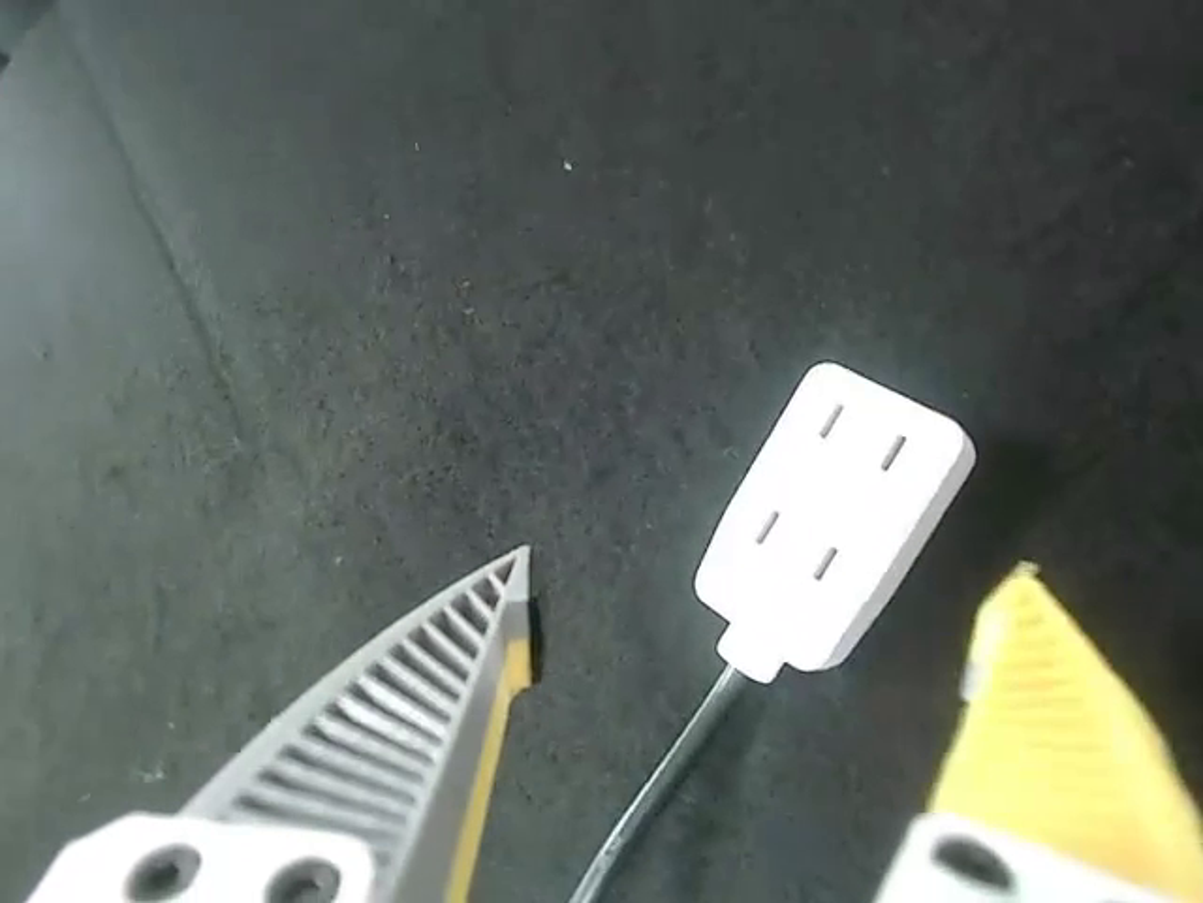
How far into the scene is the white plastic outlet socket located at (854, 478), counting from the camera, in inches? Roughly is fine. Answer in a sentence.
Seen from the camera, the white plastic outlet socket located at (854, 478) lies at a depth of 6 inches.

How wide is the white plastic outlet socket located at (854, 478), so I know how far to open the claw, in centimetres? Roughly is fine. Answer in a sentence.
The physical width of the white plastic outlet socket located at (854, 478) comes out to 3 centimetres.

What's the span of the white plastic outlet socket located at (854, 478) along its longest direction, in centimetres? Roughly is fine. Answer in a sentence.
The actual length of the white plastic outlet socket located at (854, 478) is close to 5 centimetres.

